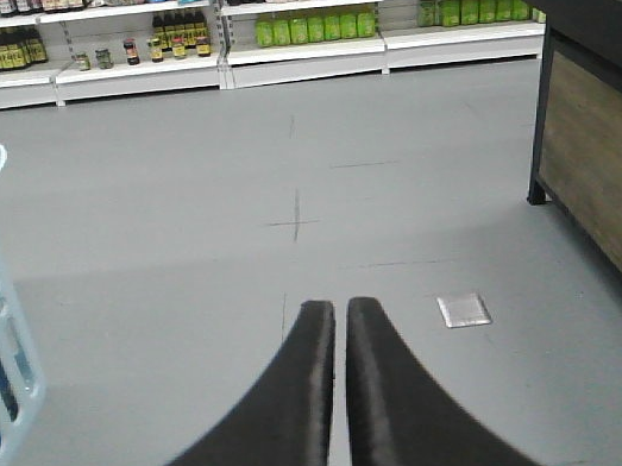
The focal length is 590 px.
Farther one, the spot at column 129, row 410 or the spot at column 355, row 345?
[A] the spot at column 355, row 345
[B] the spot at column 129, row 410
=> B
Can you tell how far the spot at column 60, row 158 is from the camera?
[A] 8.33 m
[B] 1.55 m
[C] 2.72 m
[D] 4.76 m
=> C
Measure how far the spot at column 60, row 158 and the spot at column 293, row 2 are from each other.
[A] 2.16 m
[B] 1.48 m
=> B
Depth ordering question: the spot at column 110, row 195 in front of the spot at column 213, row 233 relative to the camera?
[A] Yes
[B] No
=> B
